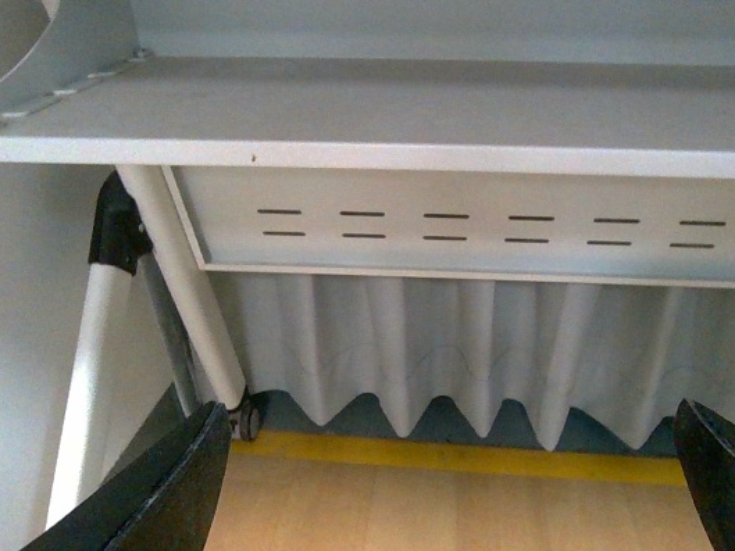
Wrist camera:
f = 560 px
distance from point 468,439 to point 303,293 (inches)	13
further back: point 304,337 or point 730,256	point 304,337
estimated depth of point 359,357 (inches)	31
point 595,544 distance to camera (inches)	26
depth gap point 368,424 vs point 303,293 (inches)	5
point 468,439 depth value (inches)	32
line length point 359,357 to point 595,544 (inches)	15
